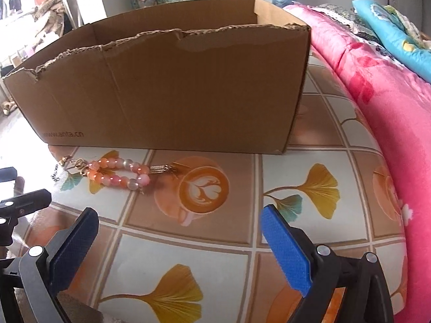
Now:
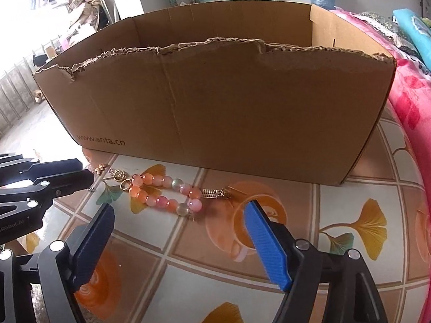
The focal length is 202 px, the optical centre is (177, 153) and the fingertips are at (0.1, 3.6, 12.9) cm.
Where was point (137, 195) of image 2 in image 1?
[94, 178]
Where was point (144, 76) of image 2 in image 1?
[91, 70]
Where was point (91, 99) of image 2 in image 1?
[52, 96]
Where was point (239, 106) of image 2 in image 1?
[170, 87]
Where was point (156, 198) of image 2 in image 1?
[110, 177]
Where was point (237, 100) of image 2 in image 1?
[167, 82]
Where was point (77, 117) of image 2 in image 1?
[42, 115]
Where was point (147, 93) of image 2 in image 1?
[96, 84]
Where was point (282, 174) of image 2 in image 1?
[222, 147]
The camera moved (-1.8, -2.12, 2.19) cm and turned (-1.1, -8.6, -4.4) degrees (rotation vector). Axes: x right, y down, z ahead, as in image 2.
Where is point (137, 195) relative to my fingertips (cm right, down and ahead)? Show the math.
Same point in image 1: (94, 178)
Lens distortion: small
With the camera's turn undone = (94, 178) rotated by (1.1, 8.6, 4.4) degrees = (126, 168)
Disparity in y = 168 - 195 = -27 px
Pixels from centre = 168 - 153 = 15 px
Depth = (focal length × move down - pixels from centre × move ahead) / disparity = (202 × (-2.12) - 15 × 2.19) / (-27) = (-428.24 - 32.85) / (-27) = -461.09 / (-27) = 17.1 cm
Right of the camera ≈ -3.5 cm
Down from the camera ≈ 3.7 cm
From the fingertips = (right, down, depth) - fingertips = (-3.5, 3.7, 17.1) - (0.1, 3.6, 12.9) = (-3.6, 0.1, 4.2) cm
Would the fingertips close on that exact spot? no
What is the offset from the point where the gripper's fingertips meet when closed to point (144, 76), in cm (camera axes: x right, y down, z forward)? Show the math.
Same point in image 1: (91, 70)
Lens distortion: too large to triangulate
Depth by eye ≈ 12.0 cm
Right of the camera ≈ -2.1 cm
Down from the camera ≈ -4.9 cm
From the fingertips = (right, down, depth) - fingertips = (-2.1, -4.9, 12.0) - (0.1, 3.6, 12.9) = (-2.2, -8.5, -0.9) cm
Would the fingertips close on that exact spot? no
